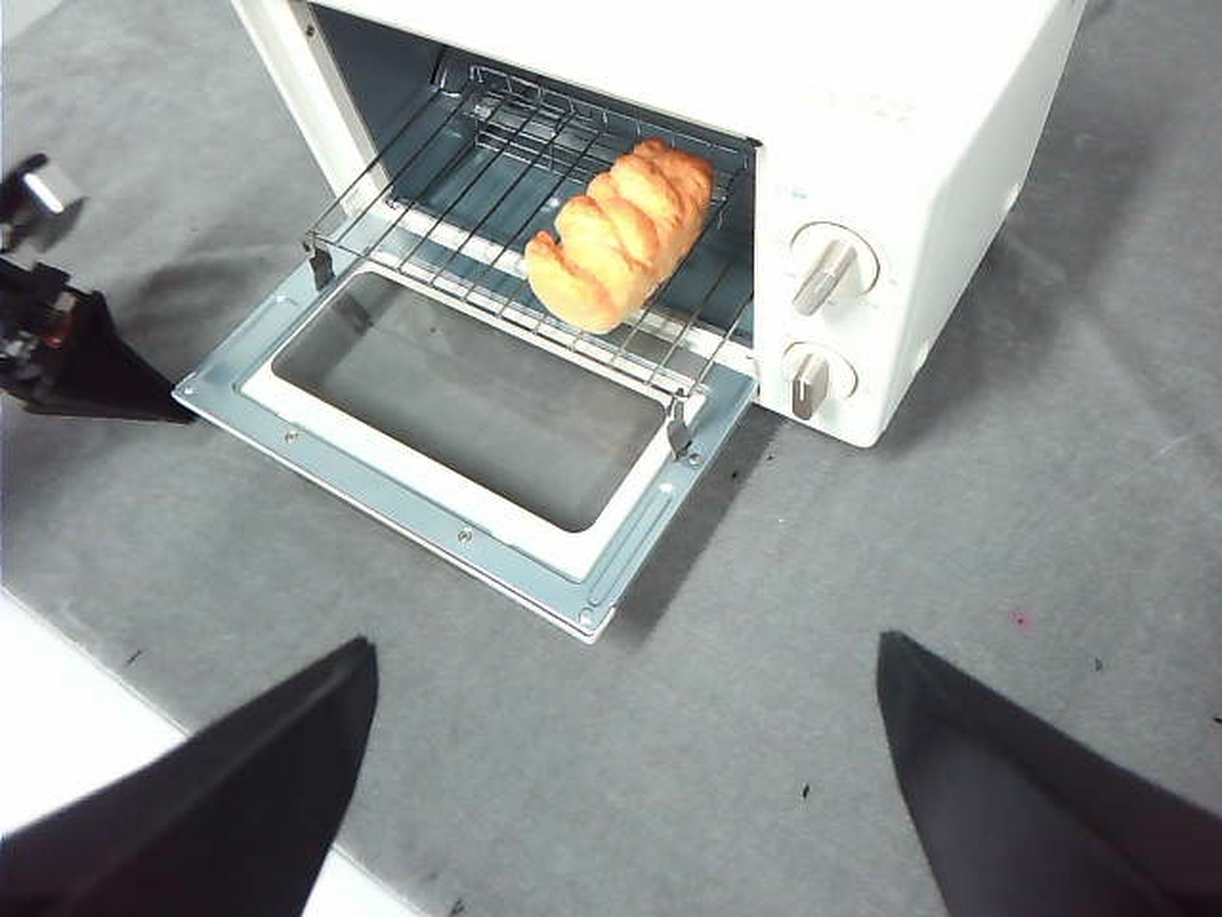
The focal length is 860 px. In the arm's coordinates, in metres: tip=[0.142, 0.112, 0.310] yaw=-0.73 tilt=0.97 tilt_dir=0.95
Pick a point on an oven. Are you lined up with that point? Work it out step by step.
Oven: at (917, 115)
Going straight down, the gripper lands at: (736, 912)
Error right in the picture ≈ 0.089 m
Error up in the picture ≈ 0.226 m
Picture right, in the arm's axes = (cos(yaw), sin(yaw)) = (cos(-0.73), sin(-0.73)) = (0.745, -0.667)
Picture up, in the arm's axes = (-sin(yaw), cos(yaw)) = (0.667, 0.745)
Move = error right * picture right + error up * picture up = 0.089 * (0.745, -0.667) + 0.226 * (0.667, 0.745) = (0.217, 0.109) m
Goal = tip + move = (0.142, 0.112) + (0.217, 0.109) = (0.359, 0.221) m
Distance to move = sqrt(0.217^2 + 0.109^2) = 0.243 m
Lined up (within 0.02 m)? 0.243 >= 0.02, so no
